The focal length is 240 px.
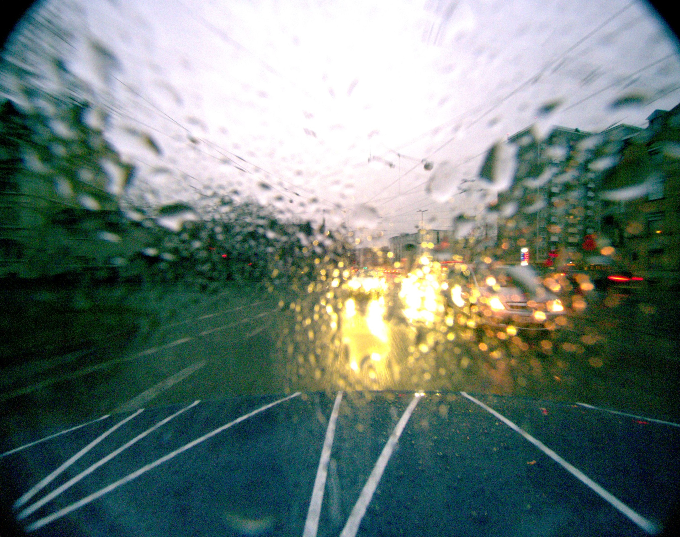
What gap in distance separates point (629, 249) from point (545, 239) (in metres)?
50.0

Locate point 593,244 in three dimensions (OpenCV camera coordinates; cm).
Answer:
(7634, -811, 7242)

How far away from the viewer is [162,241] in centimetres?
3274

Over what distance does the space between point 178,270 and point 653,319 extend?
118ft

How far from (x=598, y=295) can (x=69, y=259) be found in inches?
1876

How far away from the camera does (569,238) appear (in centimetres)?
6881

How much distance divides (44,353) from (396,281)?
59822 millimetres

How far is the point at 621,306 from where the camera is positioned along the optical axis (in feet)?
34.5

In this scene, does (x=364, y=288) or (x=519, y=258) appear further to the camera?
(x=519, y=258)

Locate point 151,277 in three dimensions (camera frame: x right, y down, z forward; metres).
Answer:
(-22.16, 0.68, 27.83)

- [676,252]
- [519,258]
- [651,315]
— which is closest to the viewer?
[651,315]

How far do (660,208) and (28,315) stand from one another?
147ft

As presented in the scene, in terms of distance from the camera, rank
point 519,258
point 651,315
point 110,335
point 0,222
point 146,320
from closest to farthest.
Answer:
point 110,335 < point 146,320 < point 651,315 < point 0,222 < point 519,258

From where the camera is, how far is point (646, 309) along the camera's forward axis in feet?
32.3

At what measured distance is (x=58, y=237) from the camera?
2599cm

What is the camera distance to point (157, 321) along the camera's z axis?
765cm

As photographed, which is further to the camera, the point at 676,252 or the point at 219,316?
the point at 676,252

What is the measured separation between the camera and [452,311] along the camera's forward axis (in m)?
7.27

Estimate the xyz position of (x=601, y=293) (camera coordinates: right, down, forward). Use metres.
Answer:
(18.14, 1.55, 16.66)

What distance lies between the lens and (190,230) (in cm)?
3064

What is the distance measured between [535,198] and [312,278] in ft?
233

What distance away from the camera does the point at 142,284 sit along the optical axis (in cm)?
2243

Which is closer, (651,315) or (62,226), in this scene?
(651,315)
